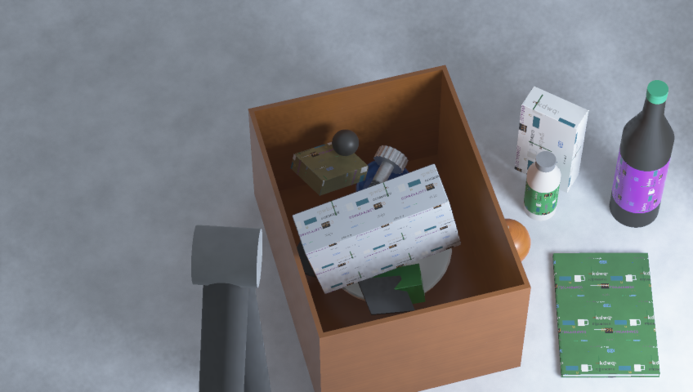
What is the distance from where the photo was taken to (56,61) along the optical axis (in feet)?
10.884

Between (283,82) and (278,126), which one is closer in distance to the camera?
(278,126)

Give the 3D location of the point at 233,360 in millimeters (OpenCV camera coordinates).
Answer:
(-126, 184, 2298)

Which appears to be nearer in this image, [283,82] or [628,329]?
[628,329]

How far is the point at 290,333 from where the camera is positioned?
3031 millimetres

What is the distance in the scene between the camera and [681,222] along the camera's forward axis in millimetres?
3138

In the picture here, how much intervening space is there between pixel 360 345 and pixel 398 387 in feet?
0.511

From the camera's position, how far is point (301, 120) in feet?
9.962

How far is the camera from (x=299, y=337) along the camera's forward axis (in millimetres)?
3008

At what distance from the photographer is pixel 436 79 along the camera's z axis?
119.88 inches

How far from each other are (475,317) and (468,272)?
0.820ft

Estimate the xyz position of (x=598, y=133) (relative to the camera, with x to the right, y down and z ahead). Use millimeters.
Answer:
(396, -98, 3233)

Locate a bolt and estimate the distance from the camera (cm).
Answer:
[388,163], 303.9 cm

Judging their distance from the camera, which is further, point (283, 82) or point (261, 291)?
point (283, 82)

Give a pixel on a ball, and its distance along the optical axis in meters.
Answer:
(345, 142), 3.015 meters

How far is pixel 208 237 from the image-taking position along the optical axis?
2.249 meters

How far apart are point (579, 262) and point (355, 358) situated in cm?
43.4

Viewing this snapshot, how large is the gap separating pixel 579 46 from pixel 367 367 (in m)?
0.749

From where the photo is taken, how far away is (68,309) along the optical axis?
10.026 ft
